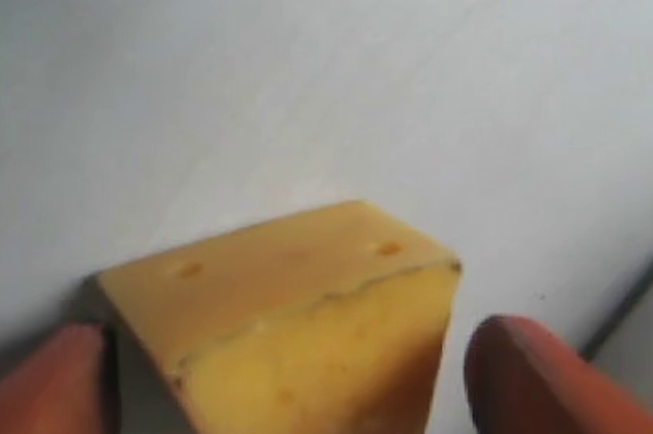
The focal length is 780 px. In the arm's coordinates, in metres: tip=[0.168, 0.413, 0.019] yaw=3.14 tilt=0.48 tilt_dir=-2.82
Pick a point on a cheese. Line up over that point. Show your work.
Cheese: pixel (281, 423)
Where the gripper would land: (307, 373)
Error right in the image ≈ -0.009 m
Error up in the image ≈ -0.001 m
Image right, in the arm's axes = (cos(yaw), sin(yaw)) = (cos(3.14), sin(3.14)) = (-1.000, 0.002)
Image up, in the arm's axes = (-sin(yaw), cos(yaw)) = (-0.002, -1.000)
Move = error right · image right + error up · image up = -0.009 · (-1.000, 0.002) + (-0.001) · (-0.002, -1.000) = (0.009, 0.001) m
New position = tip + move = (0.168, 0.413) + (0.009, 0.001) = (0.177, 0.414) m
Length of the move = √(0.009² + 0.001²) = 0.009 m
Lined up to begin with (within 0.02 m)? 0.009 < 0.02, so yes
